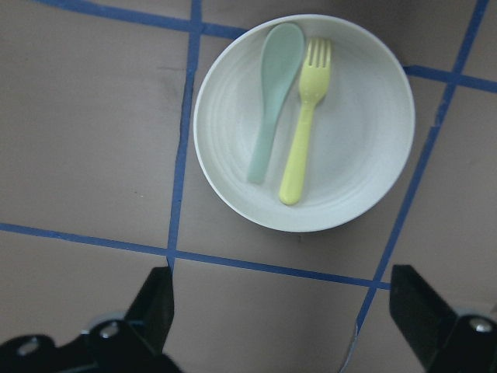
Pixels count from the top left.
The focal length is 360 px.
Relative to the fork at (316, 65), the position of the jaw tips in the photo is lower.
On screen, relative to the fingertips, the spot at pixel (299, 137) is higher.
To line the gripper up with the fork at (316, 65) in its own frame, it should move 4 cm right and 11 cm up.
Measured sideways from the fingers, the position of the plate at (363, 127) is 9 cm right.
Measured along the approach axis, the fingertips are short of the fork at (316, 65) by 18 cm.
